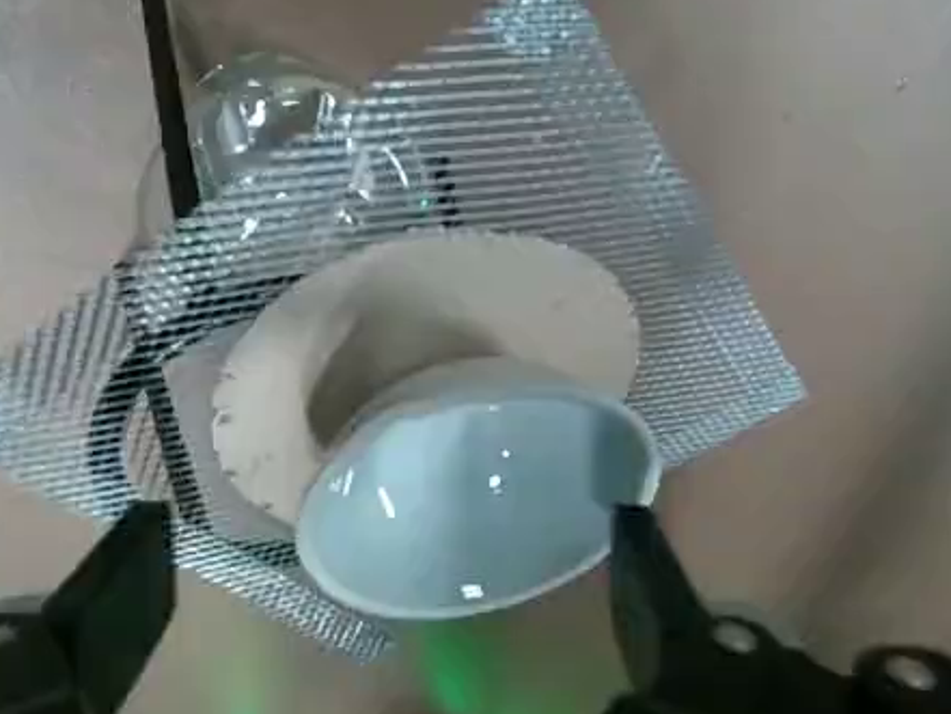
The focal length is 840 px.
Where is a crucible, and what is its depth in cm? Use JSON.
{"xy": [471, 501], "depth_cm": 14.7}
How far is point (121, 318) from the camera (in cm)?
13.6
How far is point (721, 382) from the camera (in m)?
0.18
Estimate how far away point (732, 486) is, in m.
0.47
